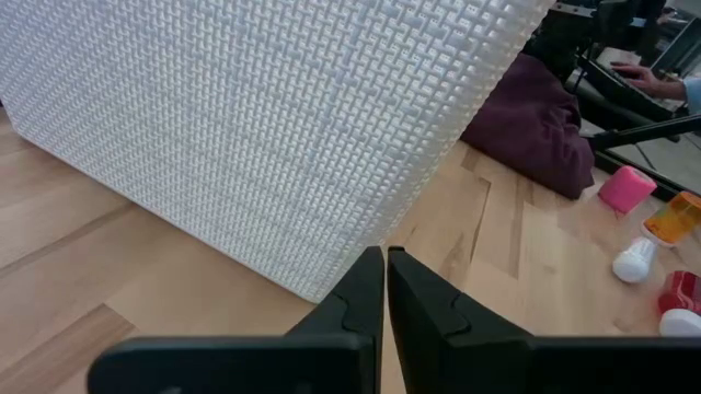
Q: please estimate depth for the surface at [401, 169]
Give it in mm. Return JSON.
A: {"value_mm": 140}
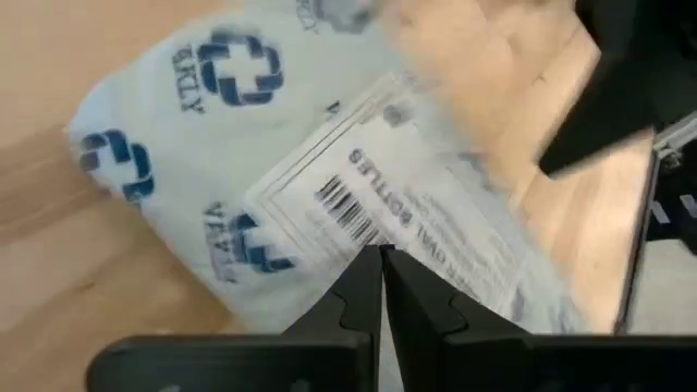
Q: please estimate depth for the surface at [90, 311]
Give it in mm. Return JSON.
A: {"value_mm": 107}
